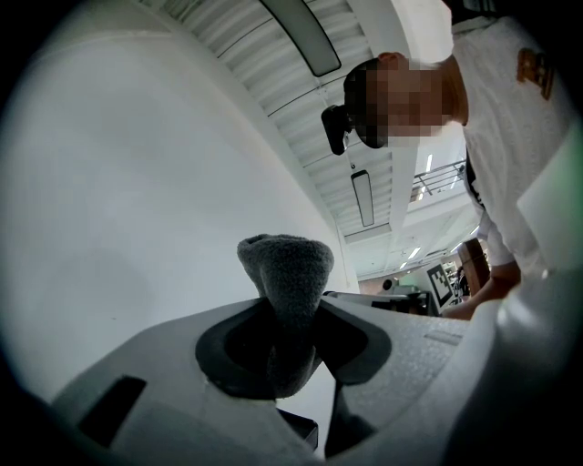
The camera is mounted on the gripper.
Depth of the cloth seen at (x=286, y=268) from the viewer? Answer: 0.088 metres.
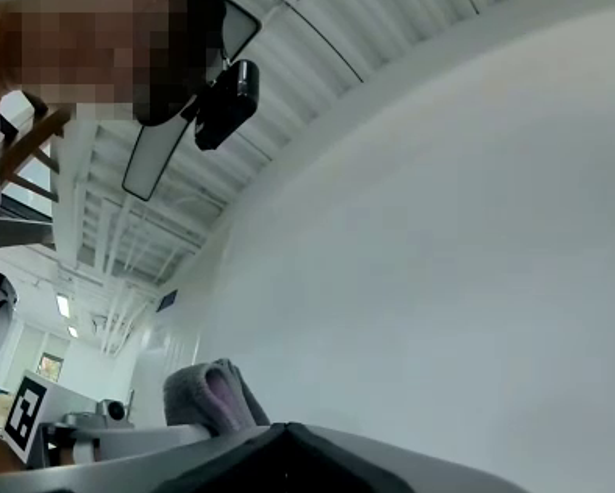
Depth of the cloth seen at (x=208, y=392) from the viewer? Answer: 0.124 metres.
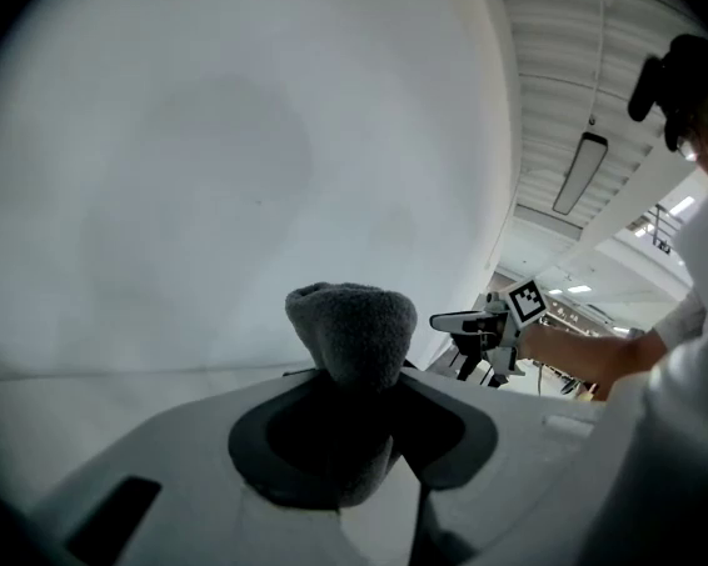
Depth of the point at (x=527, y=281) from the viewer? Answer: 0.236 metres.
